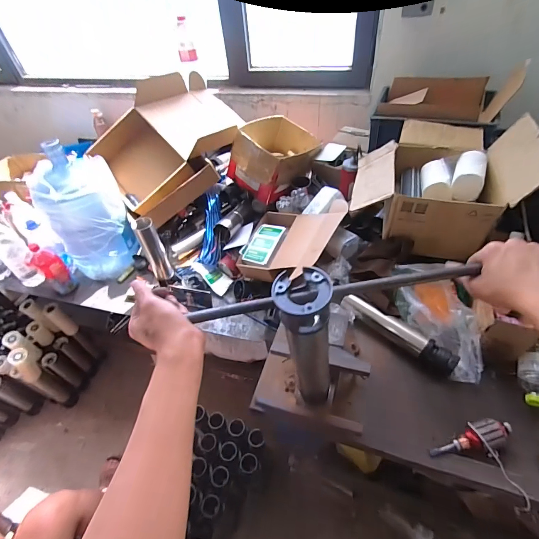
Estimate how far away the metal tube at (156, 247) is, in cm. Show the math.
Edge pixels: (138, 217), (169, 283)
Physical span ≈ 25.0 cm
Span in the image = √((169 - 138)² + (283 - 217)²) = 73 px
Focal length ≈ 320 px
Depth = focal length · physical span / span in the image = 320 · 25.0 / 73 = 109.6 cm
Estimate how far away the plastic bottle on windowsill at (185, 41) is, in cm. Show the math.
Edge pixels: (180, 15), (189, 62)
Physical span ≈ 21.9 cm
Span in the image = √((189 - 180)² + (62 - 15)²) = 48 px
Depth = focal length · physical span / span in the image = 320 · 21.9 / 48 = 146.0 cm
